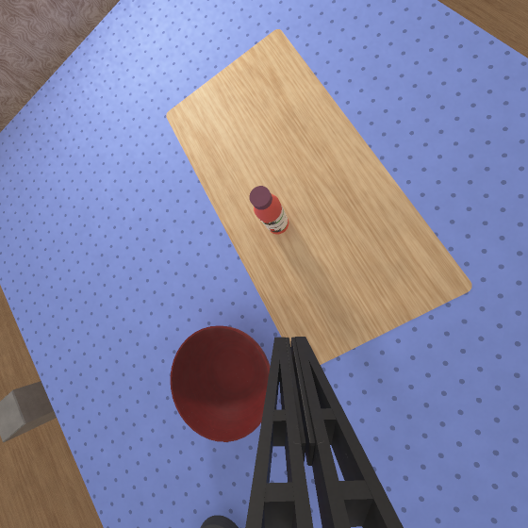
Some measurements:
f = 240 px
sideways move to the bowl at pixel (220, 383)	left by 9 centimetres
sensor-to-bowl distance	44 centimetres
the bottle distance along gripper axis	28 centimetres
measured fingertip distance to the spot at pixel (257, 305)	36 centimetres
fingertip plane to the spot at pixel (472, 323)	22 centimetres
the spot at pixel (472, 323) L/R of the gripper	right
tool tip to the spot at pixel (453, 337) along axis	21 centimetres
